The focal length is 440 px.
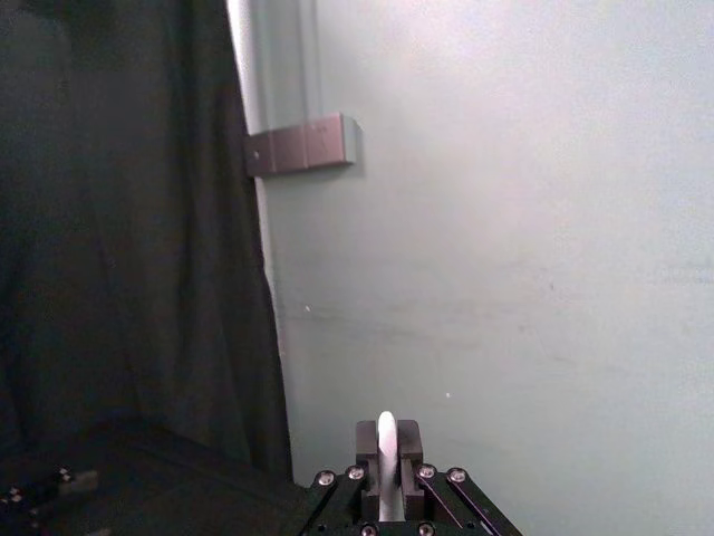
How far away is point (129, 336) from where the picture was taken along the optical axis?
88.3 centimetres

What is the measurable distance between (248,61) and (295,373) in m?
0.70

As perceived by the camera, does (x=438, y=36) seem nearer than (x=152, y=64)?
Yes

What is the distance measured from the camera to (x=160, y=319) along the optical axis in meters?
0.91

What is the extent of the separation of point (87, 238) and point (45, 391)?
290 millimetres

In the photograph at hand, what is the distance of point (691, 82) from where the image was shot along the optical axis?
551mm

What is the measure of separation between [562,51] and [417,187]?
0.966ft

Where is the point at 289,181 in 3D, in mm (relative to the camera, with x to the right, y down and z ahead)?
(-144, -187, 945)

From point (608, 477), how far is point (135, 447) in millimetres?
787

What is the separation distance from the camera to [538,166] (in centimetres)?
66.5

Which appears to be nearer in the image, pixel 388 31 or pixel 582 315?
pixel 582 315

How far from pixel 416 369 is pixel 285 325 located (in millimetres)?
340

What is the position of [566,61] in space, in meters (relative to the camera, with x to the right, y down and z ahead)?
(0.299, -0.295, 0.622)

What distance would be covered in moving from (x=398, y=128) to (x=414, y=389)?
0.49 m

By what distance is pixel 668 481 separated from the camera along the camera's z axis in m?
0.63

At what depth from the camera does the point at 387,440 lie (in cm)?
15.0

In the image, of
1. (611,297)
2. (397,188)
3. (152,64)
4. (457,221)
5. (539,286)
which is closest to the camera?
(611,297)

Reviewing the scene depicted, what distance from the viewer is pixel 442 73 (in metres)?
0.72

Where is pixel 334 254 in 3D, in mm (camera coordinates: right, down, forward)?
(-46, -30, 908)

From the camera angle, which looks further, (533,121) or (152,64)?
(152,64)

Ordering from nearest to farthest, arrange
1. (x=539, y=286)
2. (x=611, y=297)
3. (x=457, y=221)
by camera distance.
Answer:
(x=611, y=297)
(x=539, y=286)
(x=457, y=221)

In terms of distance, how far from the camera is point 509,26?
0.65m

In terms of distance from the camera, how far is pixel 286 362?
40.72 inches
